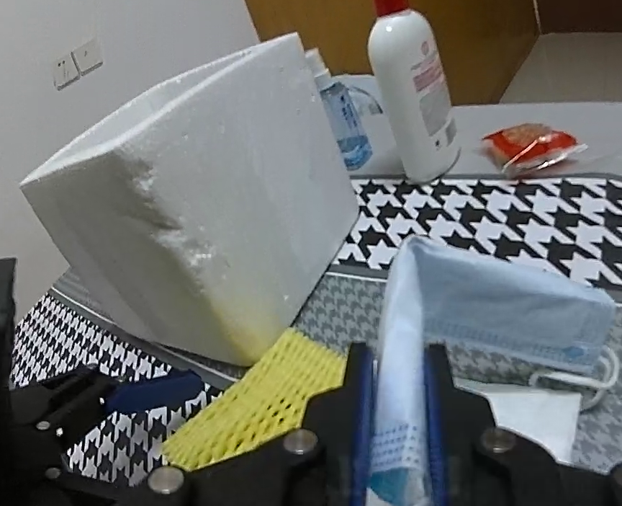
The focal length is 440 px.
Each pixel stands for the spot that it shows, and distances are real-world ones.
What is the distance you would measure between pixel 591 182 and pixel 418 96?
0.153 m

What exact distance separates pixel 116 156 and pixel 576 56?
3.234 meters

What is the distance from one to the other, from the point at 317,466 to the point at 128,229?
0.191m

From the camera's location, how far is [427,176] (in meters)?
0.369

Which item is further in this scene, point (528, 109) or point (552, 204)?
point (528, 109)

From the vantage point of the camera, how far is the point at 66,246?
0.972ft

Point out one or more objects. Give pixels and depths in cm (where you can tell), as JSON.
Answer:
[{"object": "white pump bottle", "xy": [412, 97], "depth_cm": 32.8}, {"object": "red snack packet", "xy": [529, 148], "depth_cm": 30.8}, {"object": "white foam box", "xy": [194, 212], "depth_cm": 22.6}, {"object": "small clear blue bottle", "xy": [344, 127]}, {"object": "light blue face mask", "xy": [496, 314], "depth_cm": 15.1}]

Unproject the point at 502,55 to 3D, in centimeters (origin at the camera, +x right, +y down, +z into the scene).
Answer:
(109.0, -117.7, 224.5)

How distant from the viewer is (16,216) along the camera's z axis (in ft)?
3.408

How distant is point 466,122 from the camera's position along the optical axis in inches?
17.12

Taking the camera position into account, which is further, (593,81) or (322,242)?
(593,81)

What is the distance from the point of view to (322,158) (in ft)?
1.055

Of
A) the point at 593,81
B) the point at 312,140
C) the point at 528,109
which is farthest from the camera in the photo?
the point at 593,81

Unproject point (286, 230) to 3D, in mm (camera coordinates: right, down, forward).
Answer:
(-16, -15, 288)

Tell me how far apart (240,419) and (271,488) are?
17.0 centimetres

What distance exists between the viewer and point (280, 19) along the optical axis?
1.528 m

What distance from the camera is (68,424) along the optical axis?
18.8 centimetres

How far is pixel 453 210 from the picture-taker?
32.6cm
